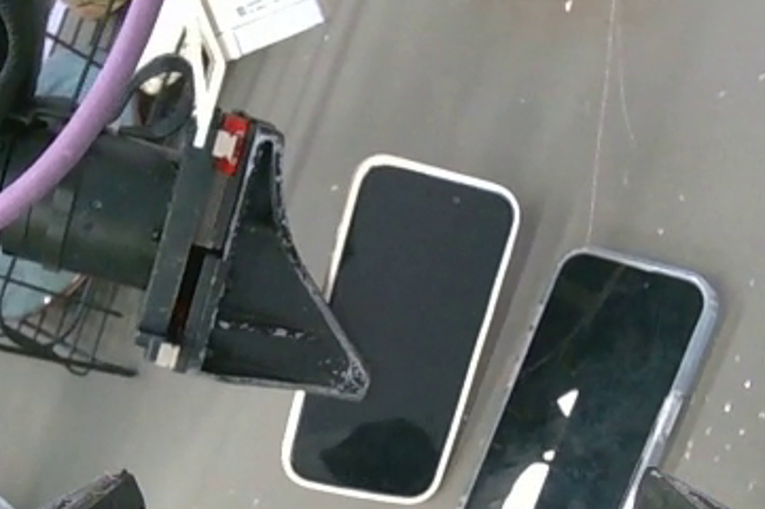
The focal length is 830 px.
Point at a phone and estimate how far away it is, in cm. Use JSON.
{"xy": [424, 234], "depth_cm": 40.4}
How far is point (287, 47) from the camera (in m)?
0.537
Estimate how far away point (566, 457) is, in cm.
35.1
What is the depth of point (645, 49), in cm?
38.1
